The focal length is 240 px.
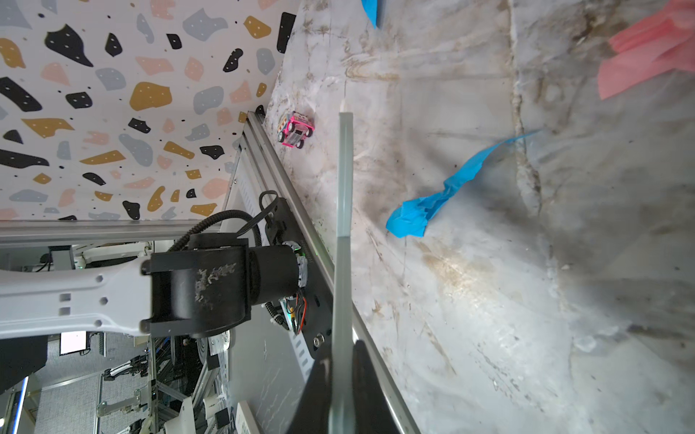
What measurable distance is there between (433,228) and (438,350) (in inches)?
3.38

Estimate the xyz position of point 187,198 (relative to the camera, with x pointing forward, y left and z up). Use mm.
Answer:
(546, 345, 36)

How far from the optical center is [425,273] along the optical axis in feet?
0.626

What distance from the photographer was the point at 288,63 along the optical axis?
1.182ft

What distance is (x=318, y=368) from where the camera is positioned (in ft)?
0.253

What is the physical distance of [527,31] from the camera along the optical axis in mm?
143

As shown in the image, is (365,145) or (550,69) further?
(365,145)

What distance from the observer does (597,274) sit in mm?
121

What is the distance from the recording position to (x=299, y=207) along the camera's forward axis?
1.075ft

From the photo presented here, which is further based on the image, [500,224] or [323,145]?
[323,145]

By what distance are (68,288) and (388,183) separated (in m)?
0.286

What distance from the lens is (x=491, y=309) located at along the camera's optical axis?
0.511 feet

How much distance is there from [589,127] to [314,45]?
29.1 centimetres

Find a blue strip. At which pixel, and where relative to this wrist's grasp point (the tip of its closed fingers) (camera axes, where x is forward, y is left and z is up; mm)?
[433, 203], offset (76, -65, 58)

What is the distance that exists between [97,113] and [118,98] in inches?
1.58

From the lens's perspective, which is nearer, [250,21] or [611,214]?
[611,214]

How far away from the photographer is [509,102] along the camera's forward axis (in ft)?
0.490

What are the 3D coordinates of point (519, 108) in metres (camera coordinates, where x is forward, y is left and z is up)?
(0.145, -0.106, 0.060)
